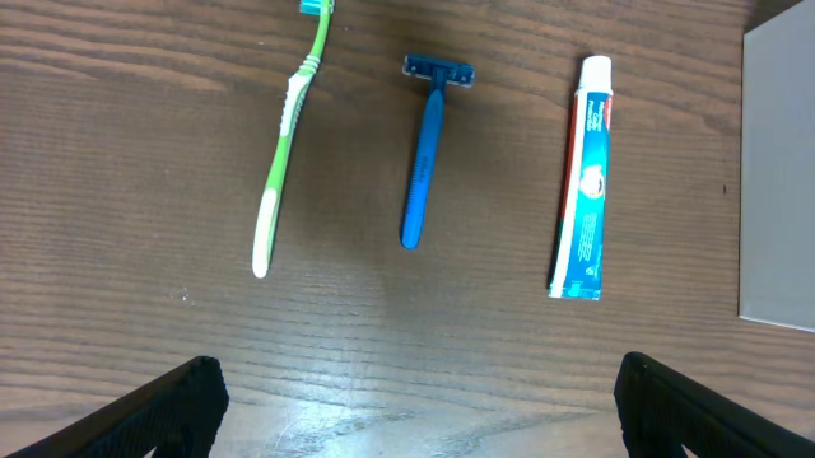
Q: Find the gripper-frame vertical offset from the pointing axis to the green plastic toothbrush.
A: You need 4.4 cm up.
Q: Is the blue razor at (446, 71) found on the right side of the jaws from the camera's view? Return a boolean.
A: True
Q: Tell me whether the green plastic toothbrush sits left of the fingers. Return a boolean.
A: True
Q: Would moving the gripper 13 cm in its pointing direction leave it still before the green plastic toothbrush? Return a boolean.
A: True
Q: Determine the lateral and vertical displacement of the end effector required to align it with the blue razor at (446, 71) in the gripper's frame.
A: Move 2.1 cm right and 4.9 cm up.
